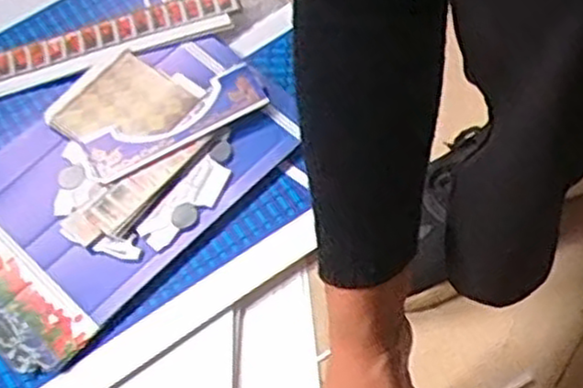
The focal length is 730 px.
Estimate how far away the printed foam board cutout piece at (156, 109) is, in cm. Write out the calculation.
Edges: (69, 140), (236, 55)
Real span ≈ 17.3 cm
Span in pixels = √((236 - 69)² + (140 - 55)²) = 187 px
Distance = focal length × real span / span in pixels = 730 × 17.3 / 187 = 67.5 cm
